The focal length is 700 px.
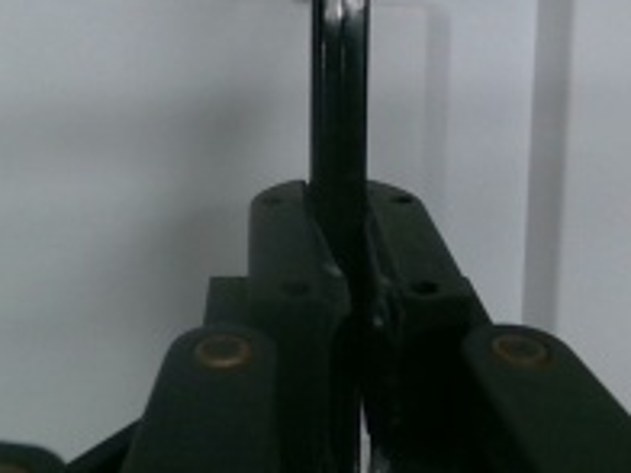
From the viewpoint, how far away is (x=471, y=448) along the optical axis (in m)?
0.076

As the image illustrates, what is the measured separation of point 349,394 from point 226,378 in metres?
0.028

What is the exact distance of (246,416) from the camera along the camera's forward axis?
0.064 metres

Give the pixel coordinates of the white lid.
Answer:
[65, 133]

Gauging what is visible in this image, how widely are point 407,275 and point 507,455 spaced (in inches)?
0.98

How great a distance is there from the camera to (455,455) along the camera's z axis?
0.081 m

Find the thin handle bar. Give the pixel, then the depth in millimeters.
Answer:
(339,53), 90 millimeters

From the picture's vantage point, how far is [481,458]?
0.242 ft

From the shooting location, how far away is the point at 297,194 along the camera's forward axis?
0.370ft

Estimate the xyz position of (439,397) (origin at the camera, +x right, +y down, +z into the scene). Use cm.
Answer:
(1.4, 1.8, 8.2)

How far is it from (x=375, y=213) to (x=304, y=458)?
35 millimetres

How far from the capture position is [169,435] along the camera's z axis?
0.061 metres

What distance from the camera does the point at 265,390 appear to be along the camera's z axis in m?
0.067

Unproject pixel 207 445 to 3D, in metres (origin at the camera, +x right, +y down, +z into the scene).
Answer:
(-0.009, 0.018, 0.060)

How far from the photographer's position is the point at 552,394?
69mm
